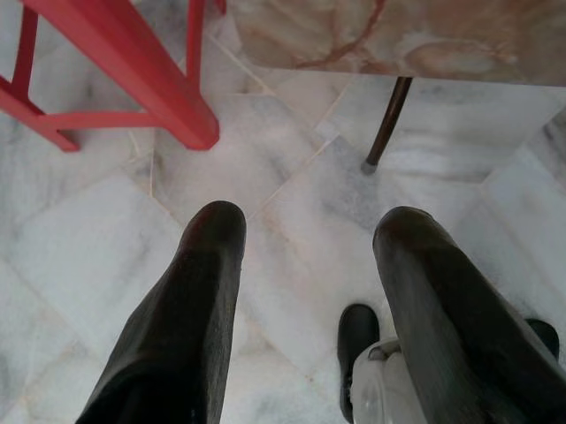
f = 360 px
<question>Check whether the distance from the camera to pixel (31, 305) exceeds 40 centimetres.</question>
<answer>yes</answer>
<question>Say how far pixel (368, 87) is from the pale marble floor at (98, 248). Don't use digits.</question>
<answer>sixty-two centimetres</answer>
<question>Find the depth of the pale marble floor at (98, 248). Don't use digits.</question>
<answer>seventy centimetres</answer>
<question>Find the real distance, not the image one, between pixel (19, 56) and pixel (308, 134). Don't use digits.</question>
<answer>fifty-three centimetres</answer>
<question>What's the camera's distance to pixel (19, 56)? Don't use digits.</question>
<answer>sixty-three centimetres</answer>
